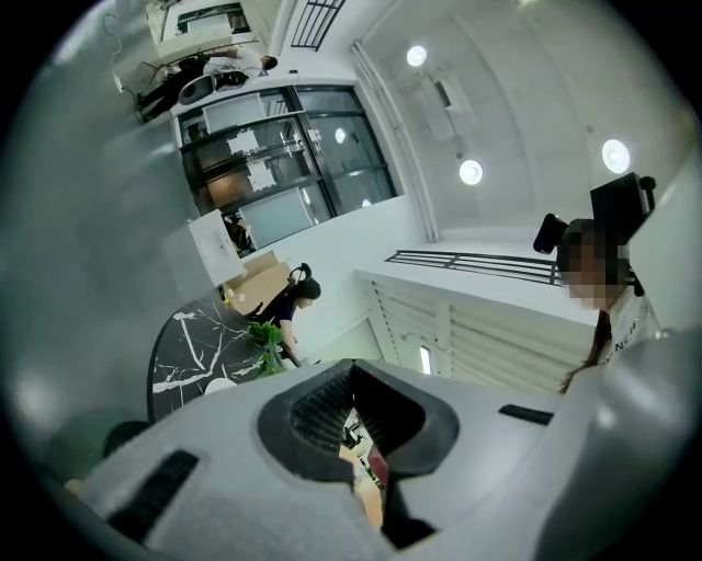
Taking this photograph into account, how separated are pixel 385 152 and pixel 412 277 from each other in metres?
3.589

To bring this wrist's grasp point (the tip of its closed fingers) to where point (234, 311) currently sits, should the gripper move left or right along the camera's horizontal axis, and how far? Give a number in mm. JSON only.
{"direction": "left", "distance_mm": 418}

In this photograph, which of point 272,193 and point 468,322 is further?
point 272,193

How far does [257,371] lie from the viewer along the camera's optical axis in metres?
0.414

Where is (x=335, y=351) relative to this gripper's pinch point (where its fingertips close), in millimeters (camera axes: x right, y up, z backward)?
(-388, -1602, -3564)

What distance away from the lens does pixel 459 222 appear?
3.767 m

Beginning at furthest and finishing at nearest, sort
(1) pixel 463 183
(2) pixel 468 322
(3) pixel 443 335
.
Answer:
(1) pixel 463 183, (3) pixel 443 335, (2) pixel 468 322

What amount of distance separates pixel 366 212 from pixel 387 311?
230.7 cm

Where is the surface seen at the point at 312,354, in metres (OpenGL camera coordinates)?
(-0.862, -1.630, -3.403)

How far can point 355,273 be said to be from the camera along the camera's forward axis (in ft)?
11.714

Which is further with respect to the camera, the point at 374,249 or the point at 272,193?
the point at 374,249

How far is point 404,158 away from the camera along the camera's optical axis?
3568 millimetres

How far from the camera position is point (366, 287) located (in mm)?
3763

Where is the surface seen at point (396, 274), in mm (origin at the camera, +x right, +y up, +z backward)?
(721, 94, -2596)

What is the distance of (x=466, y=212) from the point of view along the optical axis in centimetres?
361.4

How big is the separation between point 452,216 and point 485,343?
3496 millimetres

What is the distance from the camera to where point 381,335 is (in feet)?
13.783

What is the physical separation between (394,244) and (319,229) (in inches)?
73.69

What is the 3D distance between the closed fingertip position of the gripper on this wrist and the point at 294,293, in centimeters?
123.8

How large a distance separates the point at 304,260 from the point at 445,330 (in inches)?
104.85

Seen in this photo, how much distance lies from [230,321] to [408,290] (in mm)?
2310

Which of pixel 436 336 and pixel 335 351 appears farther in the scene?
pixel 335 351

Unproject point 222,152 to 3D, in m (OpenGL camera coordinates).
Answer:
(-2.473, 2.448, -2.211)

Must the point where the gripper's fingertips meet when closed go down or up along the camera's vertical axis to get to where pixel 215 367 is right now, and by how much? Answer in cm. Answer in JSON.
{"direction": "down", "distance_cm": 11.7}

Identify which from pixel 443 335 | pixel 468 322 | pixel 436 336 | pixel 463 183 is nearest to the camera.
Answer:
pixel 468 322

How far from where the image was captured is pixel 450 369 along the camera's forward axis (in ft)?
8.200

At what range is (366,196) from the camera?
381.0 cm
